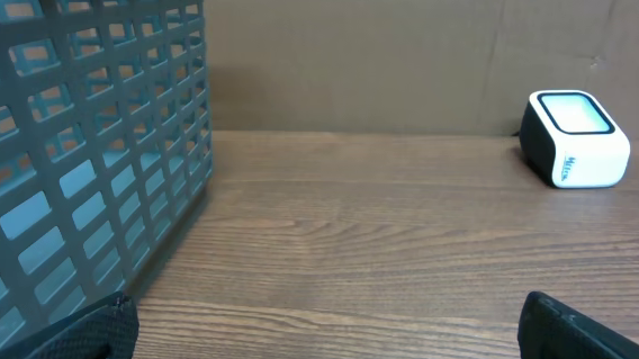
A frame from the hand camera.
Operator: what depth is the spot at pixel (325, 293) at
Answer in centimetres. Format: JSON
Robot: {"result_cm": 31.7}
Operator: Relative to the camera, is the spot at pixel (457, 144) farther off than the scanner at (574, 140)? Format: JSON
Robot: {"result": true}
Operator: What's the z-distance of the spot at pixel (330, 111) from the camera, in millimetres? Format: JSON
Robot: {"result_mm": 615}
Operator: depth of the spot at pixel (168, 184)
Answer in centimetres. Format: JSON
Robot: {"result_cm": 31.9}
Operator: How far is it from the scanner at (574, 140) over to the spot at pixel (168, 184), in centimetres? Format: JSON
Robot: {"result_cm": 45.2}
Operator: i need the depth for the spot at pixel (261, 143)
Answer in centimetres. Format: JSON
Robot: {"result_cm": 59.4}
